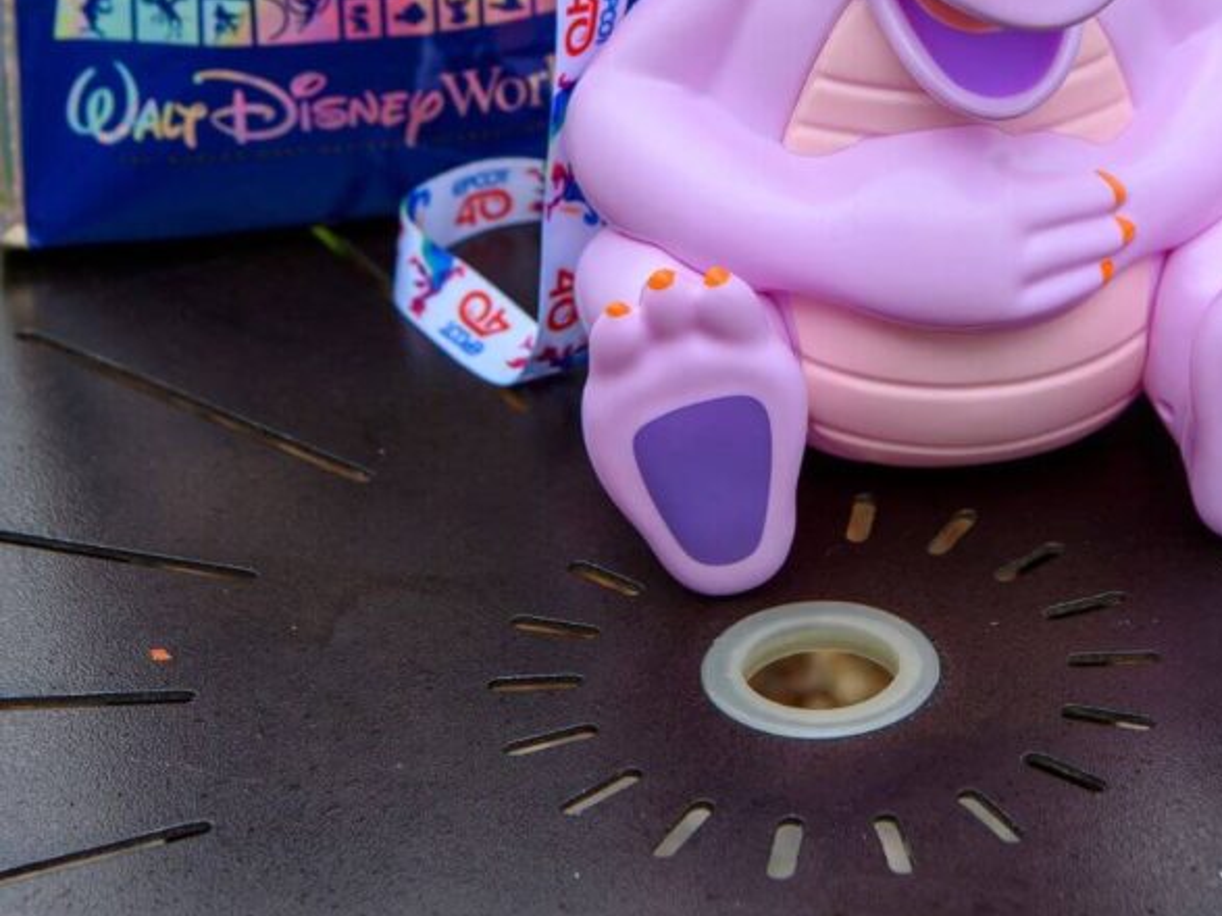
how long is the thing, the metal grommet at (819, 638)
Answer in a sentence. My estimate is 48 millimetres.
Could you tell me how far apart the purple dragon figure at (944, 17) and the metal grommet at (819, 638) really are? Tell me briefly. Approximately 131 millimetres.
